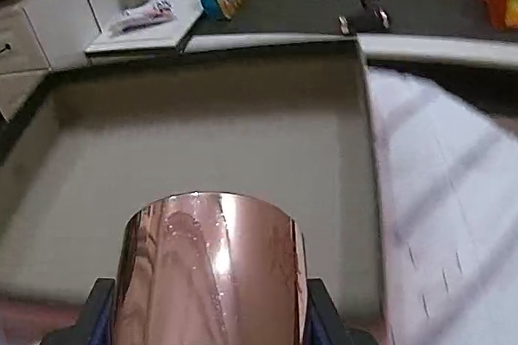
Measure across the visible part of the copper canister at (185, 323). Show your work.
Real span ≈ 4.1 cm
Edges: (111, 320), (304, 330)
Span in pixels = √((304 − 111)² + (330 − 320)²) = 193 px
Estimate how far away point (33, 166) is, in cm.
38.0
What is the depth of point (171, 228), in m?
0.102
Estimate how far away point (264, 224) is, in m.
0.104
